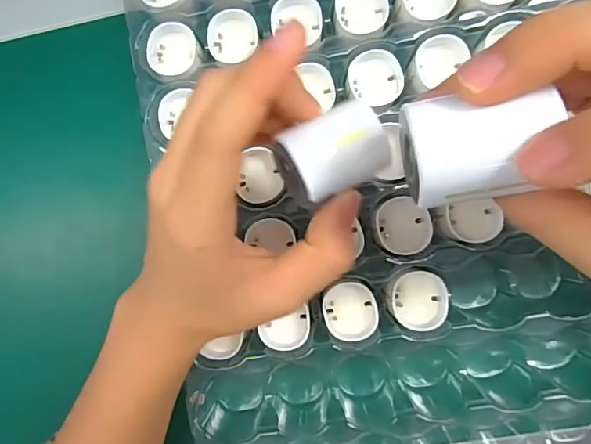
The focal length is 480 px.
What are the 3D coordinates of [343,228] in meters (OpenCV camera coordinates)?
(0.018, 0.002, 0.181)

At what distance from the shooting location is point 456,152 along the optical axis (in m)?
0.128

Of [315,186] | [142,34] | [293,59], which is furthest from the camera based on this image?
[142,34]

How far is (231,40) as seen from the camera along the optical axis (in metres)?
0.275

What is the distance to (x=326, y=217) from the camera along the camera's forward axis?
0.587 feet

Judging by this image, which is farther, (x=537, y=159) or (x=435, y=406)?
(x=435, y=406)

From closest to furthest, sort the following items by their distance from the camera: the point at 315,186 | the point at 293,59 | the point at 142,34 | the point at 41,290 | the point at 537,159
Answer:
the point at 537,159 → the point at 293,59 → the point at 315,186 → the point at 142,34 → the point at 41,290

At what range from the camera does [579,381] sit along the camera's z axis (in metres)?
0.286

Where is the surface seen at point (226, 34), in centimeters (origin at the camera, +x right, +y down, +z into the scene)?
(-4.1, -11.0, 27.4)

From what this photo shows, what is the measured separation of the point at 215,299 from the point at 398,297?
0.402 ft

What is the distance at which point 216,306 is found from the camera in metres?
0.190

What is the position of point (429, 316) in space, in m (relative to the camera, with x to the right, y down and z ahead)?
(0.072, 0.051, 0.270)

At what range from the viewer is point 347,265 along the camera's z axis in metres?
0.183

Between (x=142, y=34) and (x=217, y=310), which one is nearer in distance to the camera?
(x=217, y=310)

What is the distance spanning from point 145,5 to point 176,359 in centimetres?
19.9

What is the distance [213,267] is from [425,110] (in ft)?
0.301

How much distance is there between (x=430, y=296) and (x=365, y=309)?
0.036 meters

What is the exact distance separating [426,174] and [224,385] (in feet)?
0.733

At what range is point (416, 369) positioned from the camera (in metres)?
0.302

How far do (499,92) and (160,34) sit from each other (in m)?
0.212

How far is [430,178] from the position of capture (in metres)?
0.131

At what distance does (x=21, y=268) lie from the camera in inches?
19.14

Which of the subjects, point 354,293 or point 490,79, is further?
point 354,293
